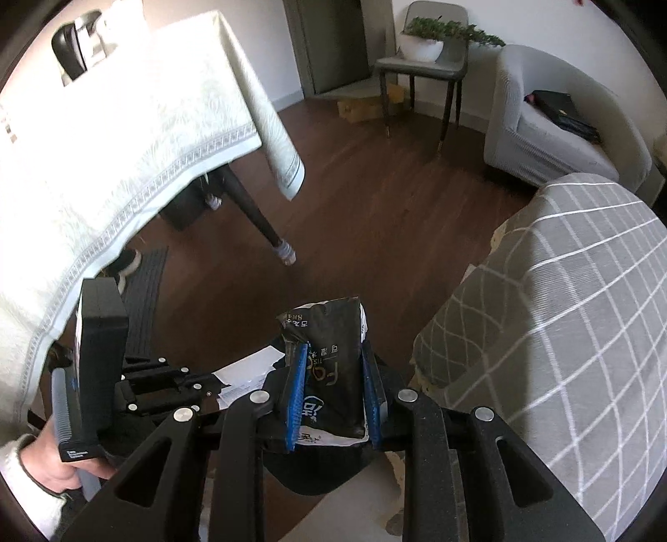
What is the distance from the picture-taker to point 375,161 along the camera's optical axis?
1054 mm

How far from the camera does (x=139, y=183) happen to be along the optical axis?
0.292 metres

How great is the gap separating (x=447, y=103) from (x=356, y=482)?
136.5 centimetres

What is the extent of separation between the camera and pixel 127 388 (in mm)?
132

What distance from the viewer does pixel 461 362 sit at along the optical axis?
245 millimetres

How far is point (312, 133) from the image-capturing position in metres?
1.313

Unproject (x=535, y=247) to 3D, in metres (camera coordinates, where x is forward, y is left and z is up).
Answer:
(0.120, -0.124, 0.020)

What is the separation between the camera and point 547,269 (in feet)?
0.362

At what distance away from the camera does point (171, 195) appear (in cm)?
35.1

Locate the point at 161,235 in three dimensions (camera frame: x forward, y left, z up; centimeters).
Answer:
(102.1, 82.8, 21.9)

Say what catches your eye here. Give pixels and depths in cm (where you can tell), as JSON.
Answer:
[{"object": "cream cloth", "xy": [125, 125]}, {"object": "crinkled black snack packet", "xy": [329, 367], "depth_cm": 11.2}]

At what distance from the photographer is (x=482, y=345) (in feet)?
0.650

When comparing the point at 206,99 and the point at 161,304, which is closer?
the point at 206,99

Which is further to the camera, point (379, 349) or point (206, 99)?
point (379, 349)

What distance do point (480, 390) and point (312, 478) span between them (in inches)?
10.13

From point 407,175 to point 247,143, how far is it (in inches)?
30.64

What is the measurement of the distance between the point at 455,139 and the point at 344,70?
148.6cm
